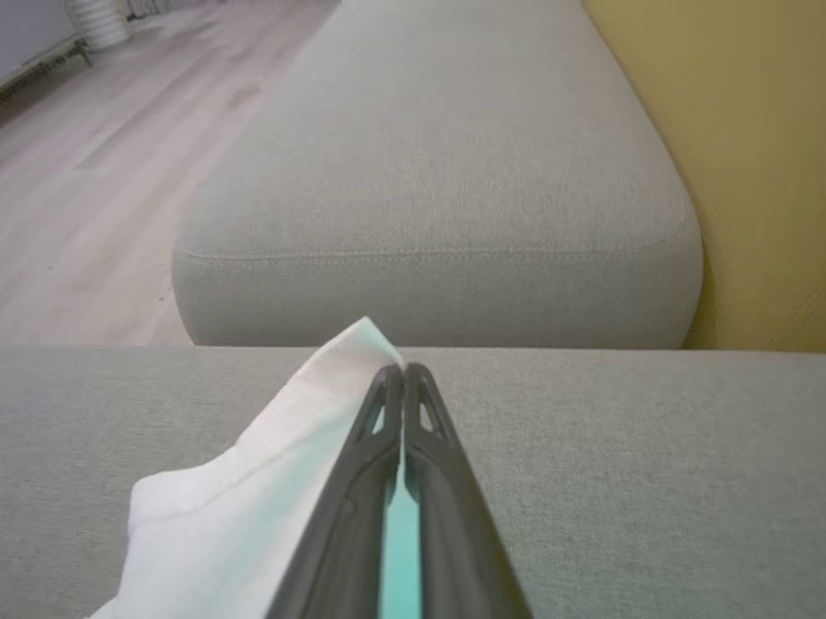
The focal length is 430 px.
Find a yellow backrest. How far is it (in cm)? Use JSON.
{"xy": [792, 87], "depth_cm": 30.9}
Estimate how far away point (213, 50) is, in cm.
216.5
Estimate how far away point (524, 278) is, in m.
0.399
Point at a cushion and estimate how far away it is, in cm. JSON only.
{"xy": [440, 194], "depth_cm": 41.8}
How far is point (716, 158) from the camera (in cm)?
40.6
